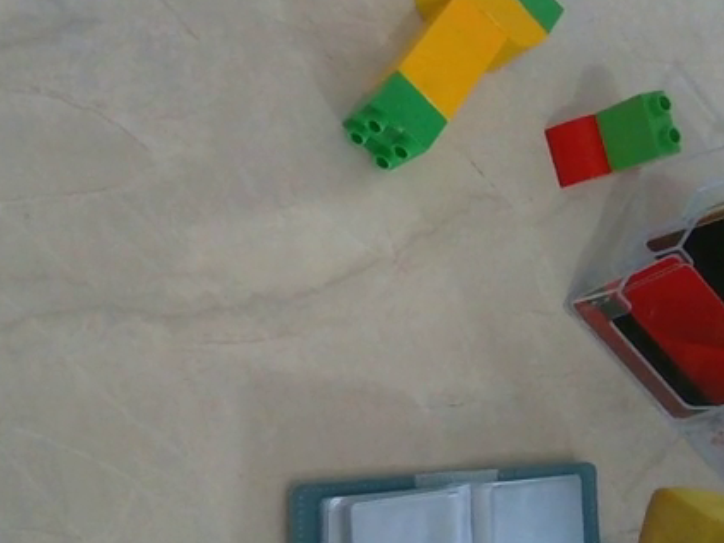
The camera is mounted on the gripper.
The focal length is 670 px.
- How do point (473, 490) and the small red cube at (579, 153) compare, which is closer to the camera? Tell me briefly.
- Point (473, 490) sits closer.
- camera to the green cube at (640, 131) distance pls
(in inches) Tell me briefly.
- That's 13.2 inches.
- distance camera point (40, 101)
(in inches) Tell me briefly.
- Looks like 9.7 inches.
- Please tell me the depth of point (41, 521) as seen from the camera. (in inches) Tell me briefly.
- The camera is 8.9 inches from point (41, 521).
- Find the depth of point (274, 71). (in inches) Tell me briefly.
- Approximately 11.6 inches.
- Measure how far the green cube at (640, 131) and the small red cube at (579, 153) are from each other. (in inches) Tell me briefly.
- Close to 1.3 inches.
